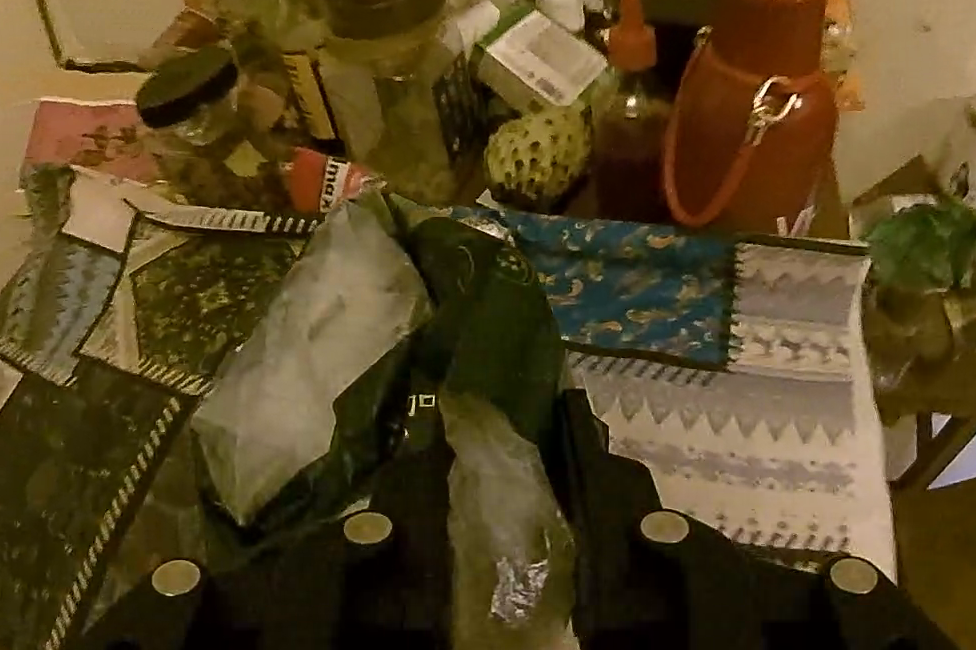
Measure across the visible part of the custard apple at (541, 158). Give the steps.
Actual span ≈ 7.8 cm
Edge pixels: (483, 157), (590, 160)
Span in pixels = √((590 - 483)² + (160 - 157)²) = 107 px
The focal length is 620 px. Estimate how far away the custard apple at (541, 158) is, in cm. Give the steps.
Distance from the camera = focal length · actual span / span in pixels = 620 · 7.8 / 107 = 45.2 cm
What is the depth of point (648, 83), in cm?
38.3
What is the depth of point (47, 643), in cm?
25.7
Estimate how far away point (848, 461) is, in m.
0.28
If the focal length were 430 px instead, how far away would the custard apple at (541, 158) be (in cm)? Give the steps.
Distance from the camera = focal length · actual span / span in pixels = 430 · 7.8 / 107 = 31.3 cm
